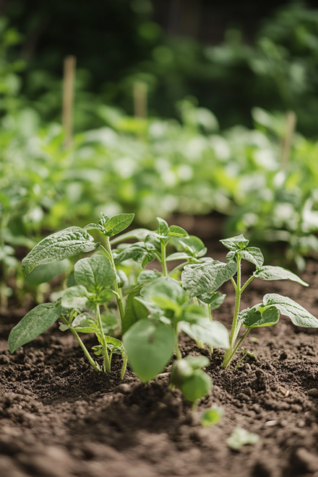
what length is the green stem at (235, 316)
Tell me briefly.
Answer: It's about 12.4 cm long.
What's the biggest dimension of the green leaf at (59, 248)? Tell me briefly.
Answer: 7.5 cm.
What's the as-the-crow-flies distance from the green leaf at (59, 248) to the green stem at (235, 316)? Tell me briefly.
Answer: About 19.9 cm, straight-line.
What's the camera depth reading for the green stem at (235, 316)? Tell me briefly.
Answer: Approximately 62.1 cm.
